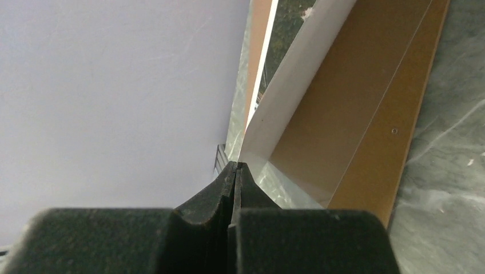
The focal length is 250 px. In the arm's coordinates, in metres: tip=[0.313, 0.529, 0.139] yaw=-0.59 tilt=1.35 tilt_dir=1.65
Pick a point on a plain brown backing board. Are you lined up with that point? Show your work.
Plain brown backing board: pixel (325, 155)
Going straight down, the gripper lands at: (382, 160)
Offset right in the image ≈ -0.068 m
Offset up in the image ≈ -0.001 m
Image right, in the arm's axes = (cos(yaw), sin(yaw)) = (cos(-0.59), sin(-0.59)) = (0.831, -0.556)
Image up, in the arm's axes = (-sin(yaw), cos(yaw)) = (0.556, 0.831)
Move = offset right · image right + offset up · image up = -0.068 · (0.831, -0.556) + (-0.001) · (0.556, 0.831) = (-0.057, 0.037) m
New position = tip + move = (0.313, 0.529) + (-0.057, 0.037) = (0.256, 0.566) m
Length of the move = √((-0.057)² + 0.037²) = 0.068 m
Lined up (within 0.02 m)? 0.068 ≥ 0.02, so no
